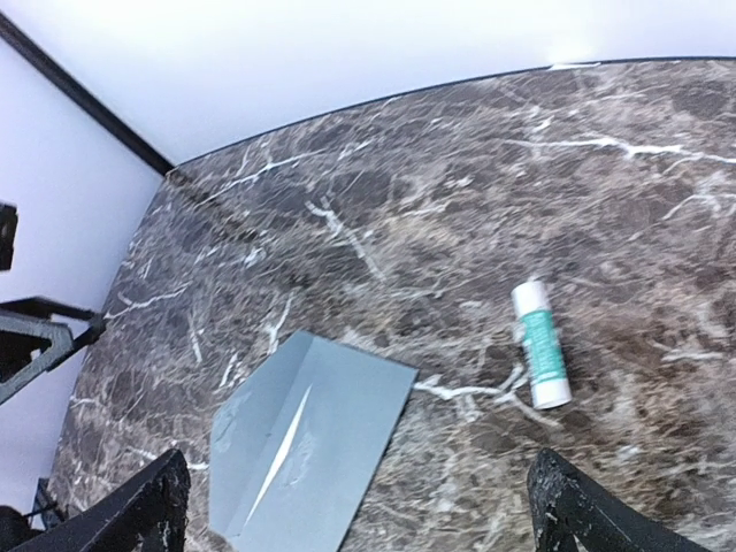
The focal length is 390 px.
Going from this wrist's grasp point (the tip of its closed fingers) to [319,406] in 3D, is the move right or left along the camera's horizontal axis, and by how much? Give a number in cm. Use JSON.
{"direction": "left", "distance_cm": 3.3}

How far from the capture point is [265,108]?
0.603 m

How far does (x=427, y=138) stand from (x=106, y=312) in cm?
61.9

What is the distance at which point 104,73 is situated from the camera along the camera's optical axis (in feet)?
1.864

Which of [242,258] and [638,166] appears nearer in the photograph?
[638,166]

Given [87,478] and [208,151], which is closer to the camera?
[87,478]

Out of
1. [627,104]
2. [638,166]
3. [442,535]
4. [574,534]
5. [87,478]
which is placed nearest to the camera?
[574,534]

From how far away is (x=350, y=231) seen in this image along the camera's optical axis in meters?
0.411

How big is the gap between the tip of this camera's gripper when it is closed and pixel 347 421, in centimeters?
22.3

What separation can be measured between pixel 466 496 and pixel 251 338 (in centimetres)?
26.9

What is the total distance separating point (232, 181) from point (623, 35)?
592 millimetres

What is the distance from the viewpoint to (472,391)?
0.274 meters

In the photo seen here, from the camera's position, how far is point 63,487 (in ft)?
1.535

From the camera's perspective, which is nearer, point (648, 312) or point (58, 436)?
point (648, 312)

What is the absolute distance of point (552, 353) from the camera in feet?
0.777

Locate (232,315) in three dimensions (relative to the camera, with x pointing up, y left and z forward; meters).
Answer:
(-0.045, 0.144, 0.439)

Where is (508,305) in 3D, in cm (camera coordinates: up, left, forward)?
(-2.2, -11.8, 29.1)

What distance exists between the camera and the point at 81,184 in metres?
0.642

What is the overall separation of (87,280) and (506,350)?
0.745 metres

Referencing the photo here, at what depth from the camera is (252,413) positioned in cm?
34.9

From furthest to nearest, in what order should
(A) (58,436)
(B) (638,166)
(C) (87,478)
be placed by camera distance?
(A) (58,436)
(C) (87,478)
(B) (638,166)

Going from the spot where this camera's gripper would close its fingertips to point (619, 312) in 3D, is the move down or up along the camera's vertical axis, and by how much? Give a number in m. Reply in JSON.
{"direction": "up", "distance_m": 0.026}

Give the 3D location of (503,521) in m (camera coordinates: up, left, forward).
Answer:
(-0.164, -0.098, 0.217)

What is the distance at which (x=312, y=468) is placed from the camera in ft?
0.981

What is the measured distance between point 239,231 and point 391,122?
245 mm

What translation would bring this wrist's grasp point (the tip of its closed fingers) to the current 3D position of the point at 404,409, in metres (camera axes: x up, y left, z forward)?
(-0.051, -0.036, 0.198)

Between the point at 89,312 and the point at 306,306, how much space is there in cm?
20.7
